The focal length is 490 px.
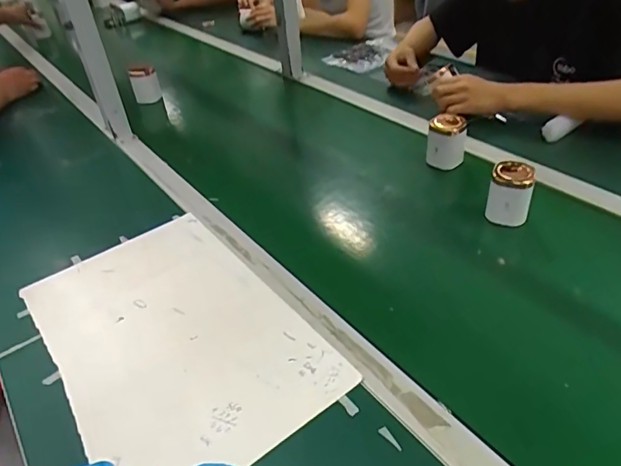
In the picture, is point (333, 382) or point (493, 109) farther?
point (493, 109)

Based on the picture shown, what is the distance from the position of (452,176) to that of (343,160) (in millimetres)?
449

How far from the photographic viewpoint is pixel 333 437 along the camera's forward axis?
1.524 ft

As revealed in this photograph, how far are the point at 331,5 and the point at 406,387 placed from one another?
139.5 cm

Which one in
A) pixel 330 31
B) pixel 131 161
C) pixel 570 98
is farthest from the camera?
pixel 330 31

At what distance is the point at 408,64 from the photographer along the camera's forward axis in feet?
3.43

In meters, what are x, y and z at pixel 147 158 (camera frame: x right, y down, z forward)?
(-0.331, -0.151, 0.997)

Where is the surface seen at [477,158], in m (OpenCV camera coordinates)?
(0.280, -0.124, 0.821)

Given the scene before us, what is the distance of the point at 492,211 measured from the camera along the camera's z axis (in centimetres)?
67.9

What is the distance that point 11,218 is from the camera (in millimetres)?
1111

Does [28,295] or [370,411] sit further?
[28,295]

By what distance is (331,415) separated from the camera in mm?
476

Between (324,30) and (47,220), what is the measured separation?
32.21 inches

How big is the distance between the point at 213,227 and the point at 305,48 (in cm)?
71.3

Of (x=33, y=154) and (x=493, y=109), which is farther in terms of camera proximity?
(x=33, y=154)

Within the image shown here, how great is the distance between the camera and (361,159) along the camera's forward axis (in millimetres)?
1171

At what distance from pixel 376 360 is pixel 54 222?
0.90 metres

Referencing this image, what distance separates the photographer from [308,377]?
1.696 feet

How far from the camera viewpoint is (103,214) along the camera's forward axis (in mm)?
1090

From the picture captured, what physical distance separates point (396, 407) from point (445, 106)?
1.964ft

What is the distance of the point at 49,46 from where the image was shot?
196.5cm

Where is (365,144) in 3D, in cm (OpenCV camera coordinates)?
(12.7, -20.4, 113.3)

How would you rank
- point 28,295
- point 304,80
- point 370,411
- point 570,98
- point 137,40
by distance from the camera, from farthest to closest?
point 137,40, point 304,80, point 570,98, point 28,295, point 370,411
